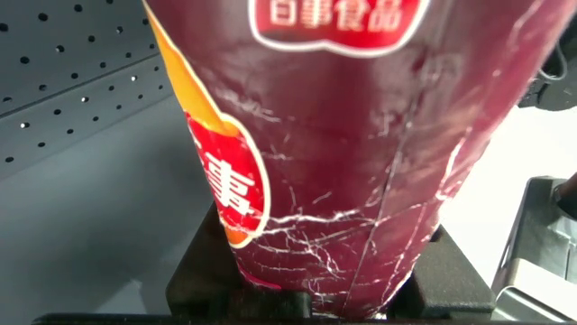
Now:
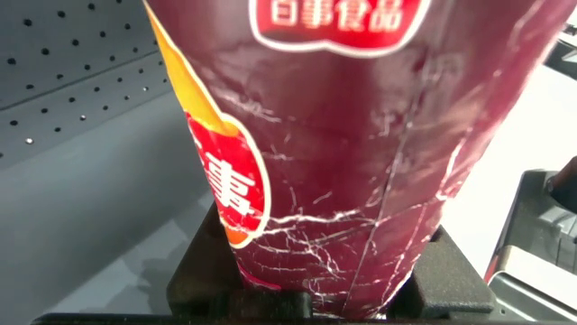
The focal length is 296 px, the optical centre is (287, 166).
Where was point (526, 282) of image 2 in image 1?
[535, 297]
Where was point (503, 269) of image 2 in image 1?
[512, 284]
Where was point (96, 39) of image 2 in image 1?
[85, 44]
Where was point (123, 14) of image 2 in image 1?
[116, 16]
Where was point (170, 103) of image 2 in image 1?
[167, 110]
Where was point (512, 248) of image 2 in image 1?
[520, 261]
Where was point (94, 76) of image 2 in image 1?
[82, 84]
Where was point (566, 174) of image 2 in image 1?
[575, 184]
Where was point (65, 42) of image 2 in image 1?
[48, 49]
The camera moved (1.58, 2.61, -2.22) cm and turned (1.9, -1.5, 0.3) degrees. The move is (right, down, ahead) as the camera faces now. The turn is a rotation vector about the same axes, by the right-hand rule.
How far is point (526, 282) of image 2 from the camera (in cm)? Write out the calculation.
Match in image 1: (535, 297)
Lens distortion: small
Without the rotation = (535, 297) rotated by (-1.9, 1.5, -0.3) degrees = (553, 311)
Parallax in y = 311 - 282 = 29 px
Pixels from centre = 311 - 166 = 145 px
Depth = (focal length × move down - pixels from centre × move ahead) / parallax = (296 × 2.61 - 145 × (-2.22)) / 29 = (772.56 - (-321.9)) / 29 = 1094.46 / 29 = 37.7 cm
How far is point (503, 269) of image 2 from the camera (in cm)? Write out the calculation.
Match in image 1: (512, 284)
Lens distortion: small
Without the rotation = (512, 284) rotated by (-1.9, 1.5, -0.3) degrees = (528, 297)
Parallax in y = 297 - 269 = 28 px
Pixels from centre = 297 - 166 = 131 px
Depth = (focal length × move down - pixels from centre × move ahead) / parallax = (296 × 2.61 - 131 × (-2.22)) / 28 = (772.56 - (-290.82)) / 28 = 1063.38 / 28 = 38.0 cm
